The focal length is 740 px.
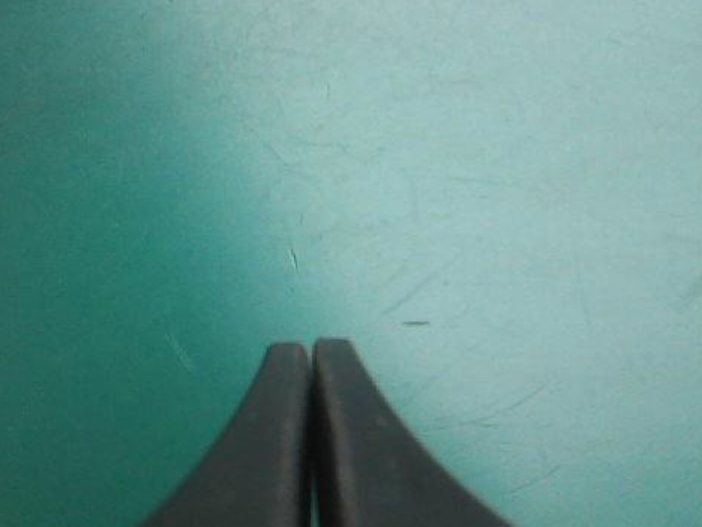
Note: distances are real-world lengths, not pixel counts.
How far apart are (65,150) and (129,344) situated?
0.273 ft

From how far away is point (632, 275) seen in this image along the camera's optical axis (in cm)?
27.5

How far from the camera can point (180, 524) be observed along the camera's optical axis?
0.071 metres

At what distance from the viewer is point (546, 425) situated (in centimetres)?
26.4

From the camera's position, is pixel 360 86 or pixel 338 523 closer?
pixel 338 523

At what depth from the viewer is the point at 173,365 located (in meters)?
0.270

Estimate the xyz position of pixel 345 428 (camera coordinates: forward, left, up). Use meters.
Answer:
(0.090, 0.001, -0.019)

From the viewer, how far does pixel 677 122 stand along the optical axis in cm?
28.6

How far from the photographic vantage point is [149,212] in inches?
11.13

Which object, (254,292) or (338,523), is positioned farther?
(254,292)

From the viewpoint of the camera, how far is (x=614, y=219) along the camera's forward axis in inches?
10.98

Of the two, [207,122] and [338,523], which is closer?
[338,523]

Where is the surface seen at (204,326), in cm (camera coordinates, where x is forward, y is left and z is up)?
(27.3, 5.4, -2.3)

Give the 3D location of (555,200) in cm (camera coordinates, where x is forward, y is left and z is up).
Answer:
(28.1, -7.6, 2.4)

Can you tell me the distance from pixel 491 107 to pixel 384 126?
4.2cm

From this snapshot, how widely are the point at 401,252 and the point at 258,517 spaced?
0.209 metres

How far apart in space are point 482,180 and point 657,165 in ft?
0.209

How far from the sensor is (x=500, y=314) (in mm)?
272

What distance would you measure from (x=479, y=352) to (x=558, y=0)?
145mm

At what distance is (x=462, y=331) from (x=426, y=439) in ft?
0.129

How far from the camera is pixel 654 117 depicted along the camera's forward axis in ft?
0.941
